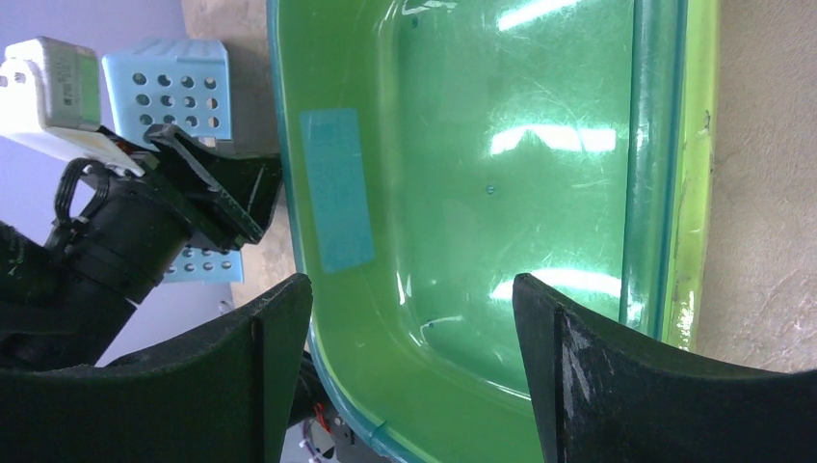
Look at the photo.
Can you confirm the blue basket at (166, 74) lies to the right of the end effector? Answer yes or no. No
Give me the depth of the green tub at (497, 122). Maybe 282 millimetres.
How far left or right should I steer the arm to line up with the green tub? That's 56 millimetres to the right.
Would the gripper still be short of the blue basket at (166, 74) after advancing 100 millimetres in the direction it points? Answer yes or no. Yes
